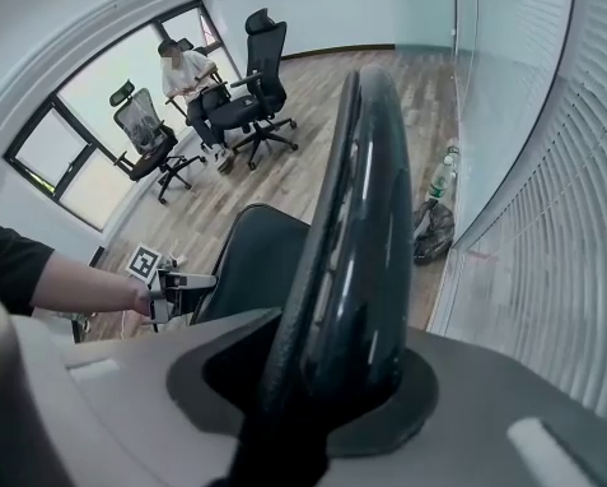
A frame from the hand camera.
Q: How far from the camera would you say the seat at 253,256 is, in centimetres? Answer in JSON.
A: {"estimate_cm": 40.0}
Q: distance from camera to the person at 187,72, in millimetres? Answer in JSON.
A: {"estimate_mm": 1335}
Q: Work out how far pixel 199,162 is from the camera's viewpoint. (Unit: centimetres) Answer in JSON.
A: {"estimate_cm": 204.0}
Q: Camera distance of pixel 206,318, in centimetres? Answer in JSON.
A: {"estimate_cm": 37.8}
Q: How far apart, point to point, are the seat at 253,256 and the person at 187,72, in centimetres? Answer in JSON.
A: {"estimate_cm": 224.0}
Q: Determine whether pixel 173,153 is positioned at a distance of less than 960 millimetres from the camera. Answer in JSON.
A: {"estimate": false}
